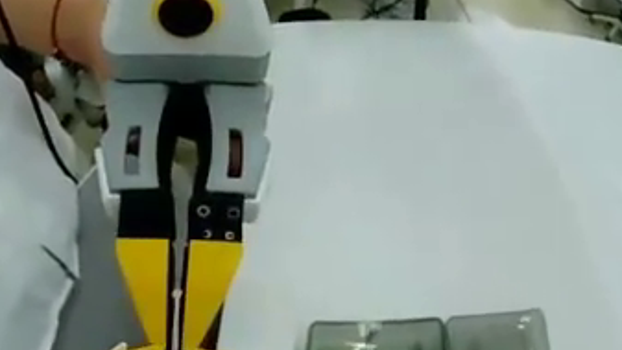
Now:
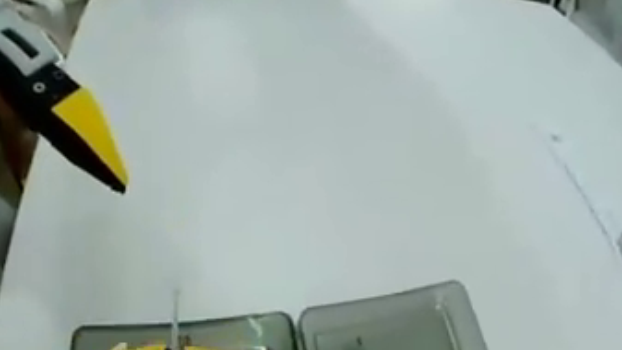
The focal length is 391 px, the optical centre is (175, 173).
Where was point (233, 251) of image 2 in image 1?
[399, 273]
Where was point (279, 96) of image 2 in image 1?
[430, 148]
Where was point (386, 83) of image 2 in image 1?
[509, 142]
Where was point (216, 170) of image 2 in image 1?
[387, 209]
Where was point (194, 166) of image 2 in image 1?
[371, 204]
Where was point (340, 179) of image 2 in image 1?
[472, 224]
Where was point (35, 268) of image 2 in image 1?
[253, 275]
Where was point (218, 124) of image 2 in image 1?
[386, 169]
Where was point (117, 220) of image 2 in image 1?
[316, 242]
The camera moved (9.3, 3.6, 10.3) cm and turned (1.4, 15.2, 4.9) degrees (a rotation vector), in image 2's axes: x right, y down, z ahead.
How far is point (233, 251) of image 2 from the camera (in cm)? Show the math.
Match in image 1: (399, 273)
Lens distortion: too large to triangulate
Depth by eye ≈ 27.3 cm
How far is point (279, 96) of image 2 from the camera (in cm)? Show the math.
Match in image 1: (430, 148)
Lens distortion: too large to triangulate
Depth by eye ≈ 39.3 cm
